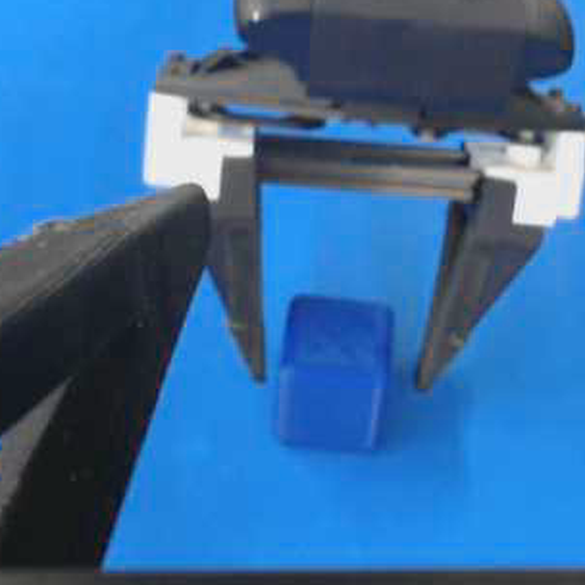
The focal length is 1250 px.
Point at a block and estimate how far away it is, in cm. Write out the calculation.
Pixel: (331, 381)
Endpoints: (324, 447), (343, 298)
Apparent span = √((343 - 324)² + (447 - 298)²) = 150 px
Physical span ≈ 5.4 cm
Depth = focal length · physical span / apparent span = 1250 · 5.4 / 150 = 45.0 cm
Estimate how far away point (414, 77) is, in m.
0.342
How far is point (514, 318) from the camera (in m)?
0.524
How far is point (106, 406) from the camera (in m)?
0.129
